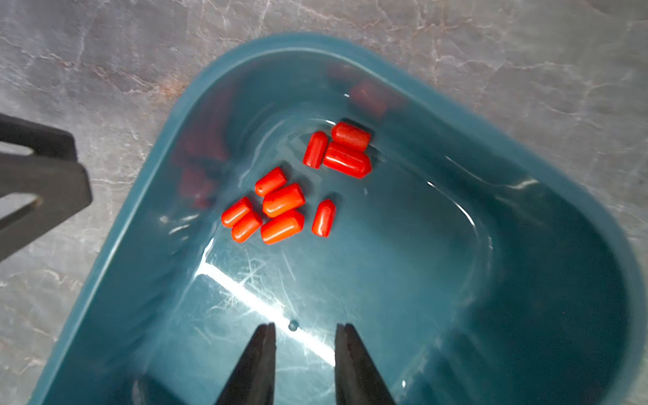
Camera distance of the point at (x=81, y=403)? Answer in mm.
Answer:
That's 132 mm.
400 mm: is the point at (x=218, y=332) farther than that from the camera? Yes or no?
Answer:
no
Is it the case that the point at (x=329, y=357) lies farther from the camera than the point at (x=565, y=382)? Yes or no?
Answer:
yes
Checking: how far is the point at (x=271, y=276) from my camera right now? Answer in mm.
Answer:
It's about 162 mm away.
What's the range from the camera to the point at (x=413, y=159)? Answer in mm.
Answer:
Somewhere near 146 mm.
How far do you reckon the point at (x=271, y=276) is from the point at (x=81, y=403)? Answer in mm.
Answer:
I get 106 mm.
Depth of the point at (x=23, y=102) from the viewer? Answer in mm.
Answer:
It's 156 mm away.
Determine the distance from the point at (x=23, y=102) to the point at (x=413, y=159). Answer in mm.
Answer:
Around 236 mm.
